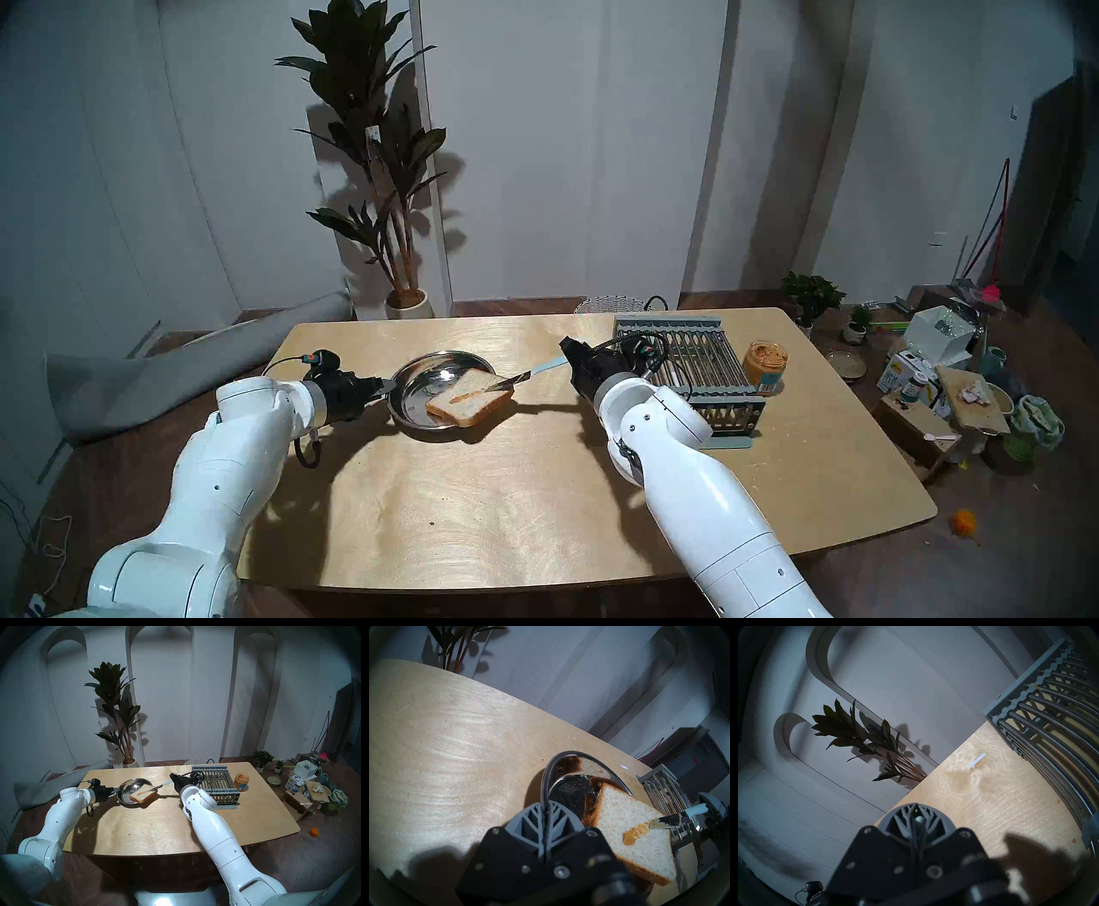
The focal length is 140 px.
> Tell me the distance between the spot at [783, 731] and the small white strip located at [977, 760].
about 8.2 ft
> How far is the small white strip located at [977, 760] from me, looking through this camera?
about 0.9 ft
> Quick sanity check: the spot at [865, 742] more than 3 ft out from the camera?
yes
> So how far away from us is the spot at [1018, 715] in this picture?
about 0.5 ft
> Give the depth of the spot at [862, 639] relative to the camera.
about 3.8 ft
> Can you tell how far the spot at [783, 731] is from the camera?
about 5.4 ft
